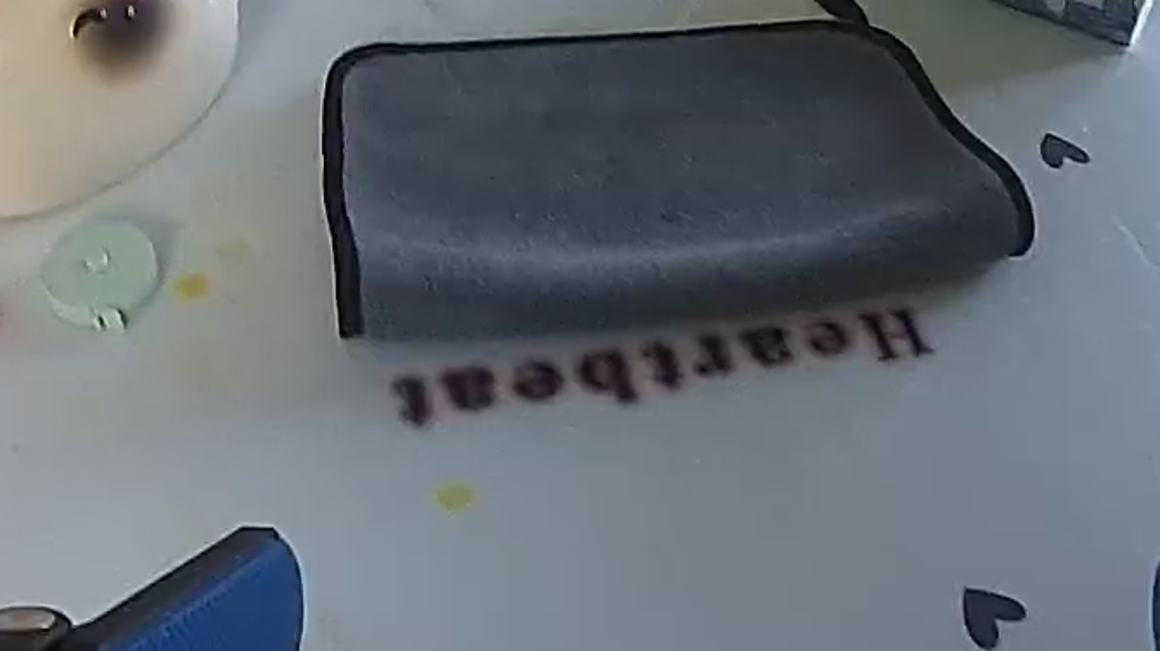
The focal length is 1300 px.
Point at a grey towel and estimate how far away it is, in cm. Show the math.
Position in the image: (655, 180)
Edges: (324, 216), (981, 137)
Size in the image = √((981 − 324)² + (216 − 137)²) = 662 px
Physical size ≈ 29.8 cm
Depth = focal length × physical size / size in the image = 1300 × 29.8 / 662 = 58.5 cm
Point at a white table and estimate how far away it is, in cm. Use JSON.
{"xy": [733, 570], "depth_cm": 44.3}
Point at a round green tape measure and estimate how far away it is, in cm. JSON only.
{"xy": [106, 265], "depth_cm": 48.7}
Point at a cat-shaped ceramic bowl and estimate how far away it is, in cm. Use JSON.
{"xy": [56, 61], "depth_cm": 47.5}
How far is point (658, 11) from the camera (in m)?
0.676
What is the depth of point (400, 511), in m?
0.441
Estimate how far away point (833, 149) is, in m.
0.595
